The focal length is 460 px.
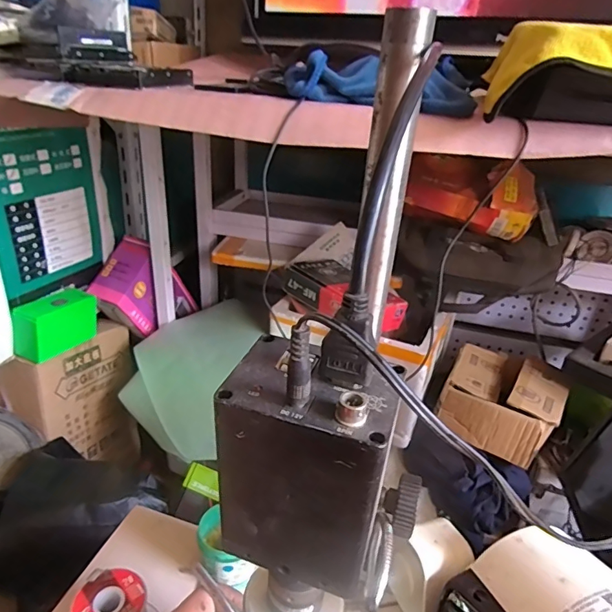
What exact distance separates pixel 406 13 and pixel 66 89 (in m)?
0.55

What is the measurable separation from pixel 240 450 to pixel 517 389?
33.42 inches

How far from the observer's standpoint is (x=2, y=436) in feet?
2.81

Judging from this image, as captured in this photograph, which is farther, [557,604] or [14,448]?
[14,448]

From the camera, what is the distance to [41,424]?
894 mm

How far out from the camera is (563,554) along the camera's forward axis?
38.1 centimetres

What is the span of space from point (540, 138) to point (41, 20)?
616 millimetres

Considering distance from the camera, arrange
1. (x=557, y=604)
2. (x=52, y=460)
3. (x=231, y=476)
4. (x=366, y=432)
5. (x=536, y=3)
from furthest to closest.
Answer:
(x=536, y=3), (x=52, y=460), (x=557, y=604), (x=231, y=476), (x=366, y=432)

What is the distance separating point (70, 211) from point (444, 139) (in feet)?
2.32

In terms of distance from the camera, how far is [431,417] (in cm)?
12.9

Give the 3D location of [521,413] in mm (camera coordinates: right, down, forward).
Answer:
(391, 197, 854)

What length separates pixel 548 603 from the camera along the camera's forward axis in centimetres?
34.5

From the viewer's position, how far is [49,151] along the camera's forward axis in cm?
82.1

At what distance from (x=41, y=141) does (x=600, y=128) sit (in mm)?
825

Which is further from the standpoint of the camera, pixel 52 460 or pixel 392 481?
pixel 392 481

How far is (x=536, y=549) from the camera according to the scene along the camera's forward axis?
386mm

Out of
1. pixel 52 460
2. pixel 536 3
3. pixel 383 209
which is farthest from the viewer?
pixel 536 3

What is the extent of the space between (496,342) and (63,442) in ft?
3.71

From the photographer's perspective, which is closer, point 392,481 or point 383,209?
point 383,209

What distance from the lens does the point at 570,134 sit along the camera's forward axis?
504 mm

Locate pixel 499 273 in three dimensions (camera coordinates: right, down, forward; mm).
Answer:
(380, -63, 935)

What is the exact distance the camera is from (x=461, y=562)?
1.365 ft

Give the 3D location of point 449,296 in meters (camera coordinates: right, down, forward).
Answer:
(0.314, -0.018, 1.038)
